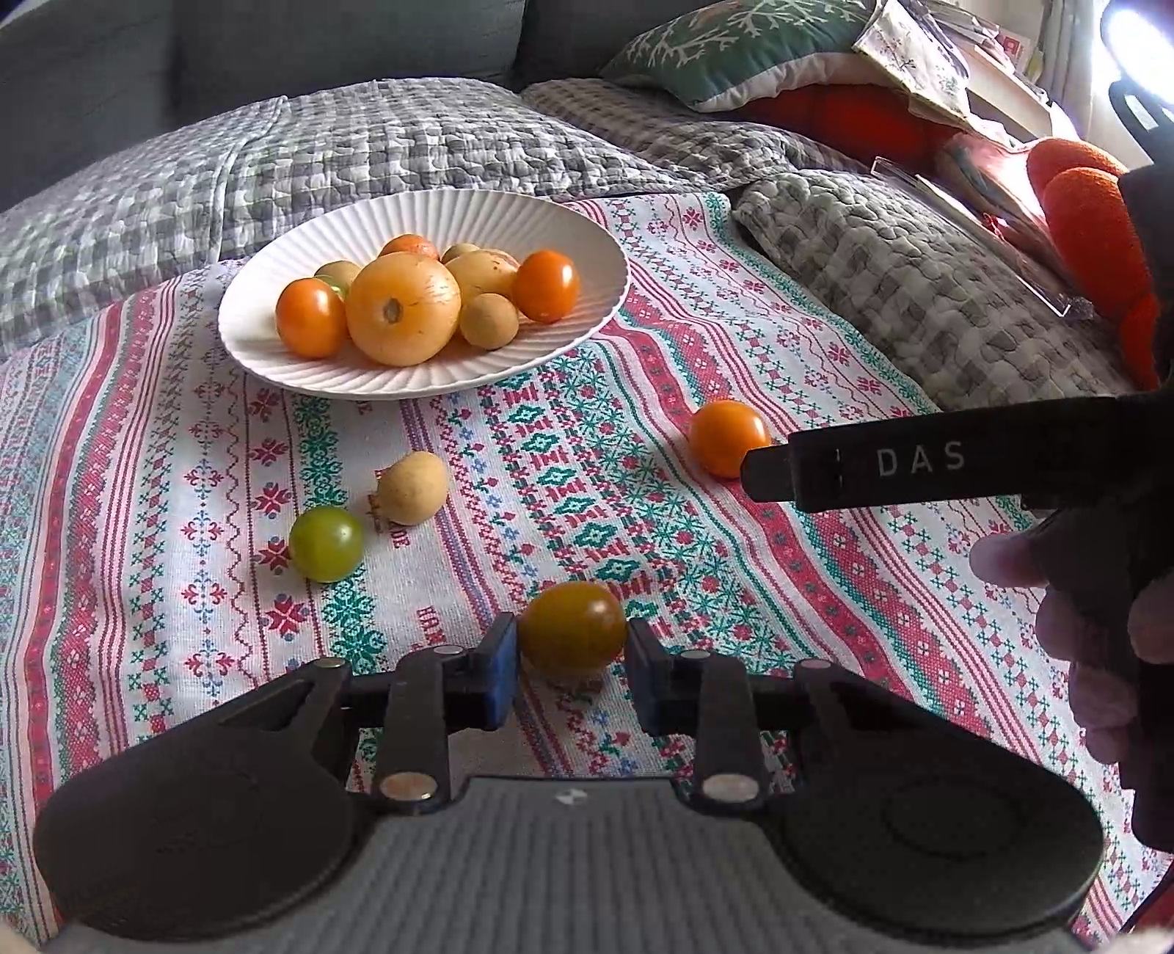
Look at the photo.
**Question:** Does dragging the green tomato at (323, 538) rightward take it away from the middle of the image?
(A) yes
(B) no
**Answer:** (B) no

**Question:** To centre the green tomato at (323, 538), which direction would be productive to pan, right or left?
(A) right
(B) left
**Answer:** (B) left

